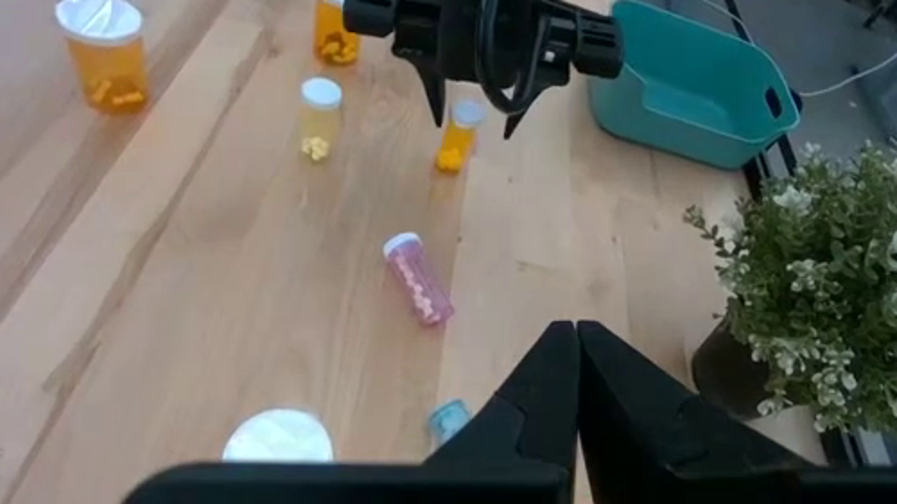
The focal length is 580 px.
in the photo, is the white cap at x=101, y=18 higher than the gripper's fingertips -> Yes.
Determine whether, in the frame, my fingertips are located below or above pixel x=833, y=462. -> Above.
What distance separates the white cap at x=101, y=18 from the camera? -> 36.3 cm.
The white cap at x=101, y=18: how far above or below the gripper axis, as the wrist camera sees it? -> Up: 6.1 cm.
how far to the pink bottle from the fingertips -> 29.5 cm.
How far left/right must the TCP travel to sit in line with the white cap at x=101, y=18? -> Left: 27.3 cm.
